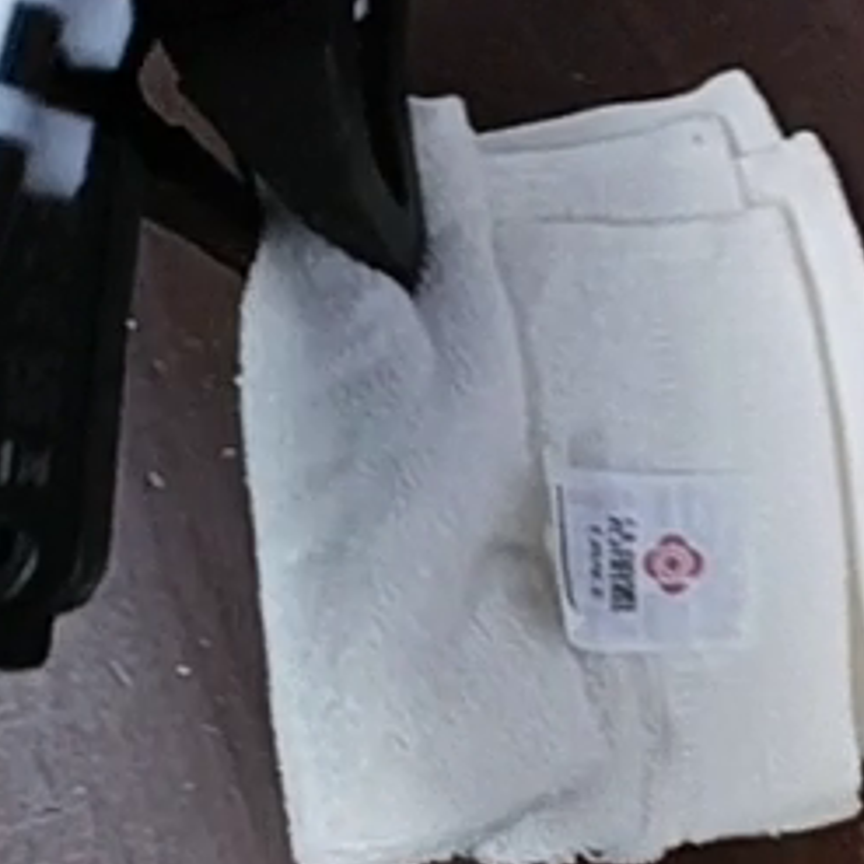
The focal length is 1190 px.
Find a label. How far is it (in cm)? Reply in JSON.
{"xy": [652, 547], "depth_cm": 19.5}
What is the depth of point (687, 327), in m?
0.207
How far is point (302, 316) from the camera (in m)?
0.181
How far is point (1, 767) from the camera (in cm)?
20.5
